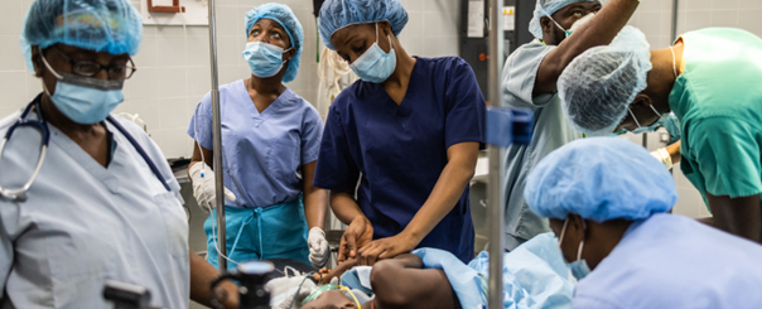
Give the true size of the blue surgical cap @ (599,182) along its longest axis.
0.26 m.

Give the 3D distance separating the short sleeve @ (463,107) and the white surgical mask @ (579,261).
0.64 m.

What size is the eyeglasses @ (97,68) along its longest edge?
0.15 m.

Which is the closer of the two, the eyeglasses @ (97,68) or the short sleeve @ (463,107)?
The eyeglasses.

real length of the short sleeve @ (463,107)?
0.20 m.

